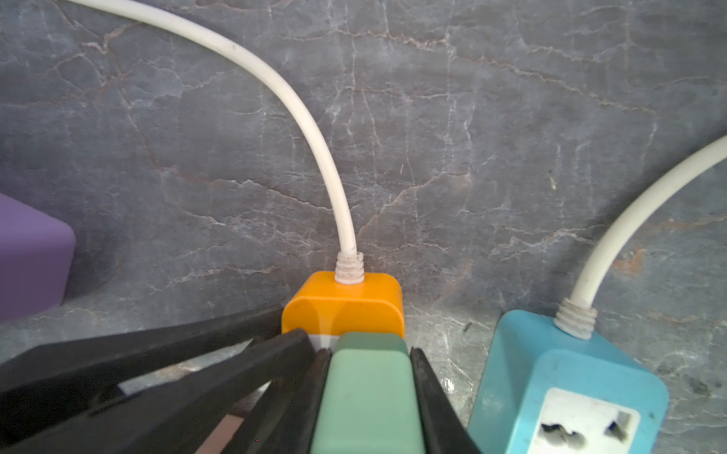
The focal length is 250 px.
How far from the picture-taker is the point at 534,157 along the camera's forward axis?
4.61 inches

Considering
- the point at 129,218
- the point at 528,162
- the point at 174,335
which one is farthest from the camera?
the point at 129,218

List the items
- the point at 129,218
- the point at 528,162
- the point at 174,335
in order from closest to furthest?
1. the point at 174,335
2. the point at 528,162
3. the point at 129,218

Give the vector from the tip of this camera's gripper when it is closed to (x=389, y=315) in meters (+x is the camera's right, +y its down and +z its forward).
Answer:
(0.010, -0.016, 0.003)

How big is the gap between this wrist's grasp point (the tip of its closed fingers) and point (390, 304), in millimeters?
22

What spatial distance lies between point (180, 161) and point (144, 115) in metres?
0.03

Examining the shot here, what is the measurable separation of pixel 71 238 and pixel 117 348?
0.343 feet

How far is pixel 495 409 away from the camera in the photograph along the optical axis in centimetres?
11.1

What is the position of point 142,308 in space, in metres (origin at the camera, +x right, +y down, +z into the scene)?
(-0.125, 0.047, 0.142)

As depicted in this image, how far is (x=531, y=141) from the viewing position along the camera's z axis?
4.59 inches

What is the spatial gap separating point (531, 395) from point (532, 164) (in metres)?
0.09

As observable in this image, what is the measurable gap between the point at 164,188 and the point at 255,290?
6.9cm

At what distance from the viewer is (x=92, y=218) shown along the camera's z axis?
5.51 inches

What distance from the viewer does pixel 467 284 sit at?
0.12 m

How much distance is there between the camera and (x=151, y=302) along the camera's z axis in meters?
0.14

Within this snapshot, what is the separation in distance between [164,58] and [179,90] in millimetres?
16

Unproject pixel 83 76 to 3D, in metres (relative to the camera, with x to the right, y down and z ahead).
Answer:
(-0.148, -0.069, 0.133)

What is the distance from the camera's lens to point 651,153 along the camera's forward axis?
0.11 metres

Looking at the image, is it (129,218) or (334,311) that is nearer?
(334,311)

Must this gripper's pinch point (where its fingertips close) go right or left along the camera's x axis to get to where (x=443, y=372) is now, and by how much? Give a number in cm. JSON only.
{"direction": "right", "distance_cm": 4.0}

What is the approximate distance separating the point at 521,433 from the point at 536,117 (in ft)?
0.40

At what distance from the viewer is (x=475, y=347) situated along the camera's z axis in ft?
0.42

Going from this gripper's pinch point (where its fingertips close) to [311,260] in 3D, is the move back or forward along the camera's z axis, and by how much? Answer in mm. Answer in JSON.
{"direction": "forward", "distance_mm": 36}

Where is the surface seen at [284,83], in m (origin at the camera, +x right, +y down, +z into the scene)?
(-0.039, -0.059, 0.120)

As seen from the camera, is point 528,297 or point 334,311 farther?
point 528,297

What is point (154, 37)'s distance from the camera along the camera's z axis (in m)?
0.13
